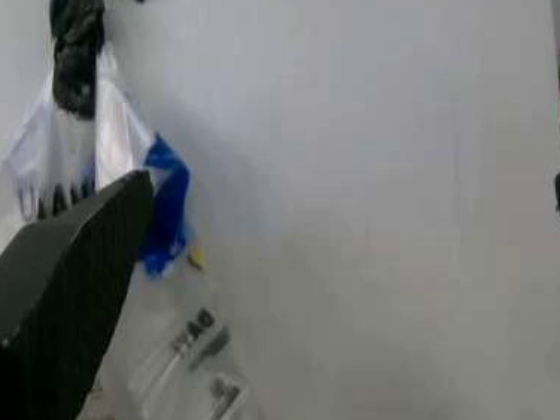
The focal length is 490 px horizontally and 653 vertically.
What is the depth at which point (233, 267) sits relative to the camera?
0.581 meters

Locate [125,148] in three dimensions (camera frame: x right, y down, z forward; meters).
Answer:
(-0.153, -0.047, 0.487)

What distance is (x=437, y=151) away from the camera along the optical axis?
1.776ft

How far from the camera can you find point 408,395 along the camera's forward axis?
592 mm

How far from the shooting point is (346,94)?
0.538 meters

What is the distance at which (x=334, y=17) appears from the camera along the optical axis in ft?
1.720

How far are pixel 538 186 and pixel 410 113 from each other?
16.2 cm

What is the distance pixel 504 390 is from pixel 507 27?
32.4cm

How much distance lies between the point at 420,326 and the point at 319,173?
7.27 inches

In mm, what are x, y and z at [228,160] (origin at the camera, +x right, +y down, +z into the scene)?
(-59, -44, 560)

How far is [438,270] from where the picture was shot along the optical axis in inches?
22.21

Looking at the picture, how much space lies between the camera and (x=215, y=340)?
573mm

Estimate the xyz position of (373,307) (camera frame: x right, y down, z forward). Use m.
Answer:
(0.111, 0.086, 0.577)

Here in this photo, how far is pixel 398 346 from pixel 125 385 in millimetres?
310

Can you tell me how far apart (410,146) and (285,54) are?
0.162 meters

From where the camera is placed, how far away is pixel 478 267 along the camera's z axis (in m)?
0.560

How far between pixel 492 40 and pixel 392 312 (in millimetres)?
258

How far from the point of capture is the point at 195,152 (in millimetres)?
562
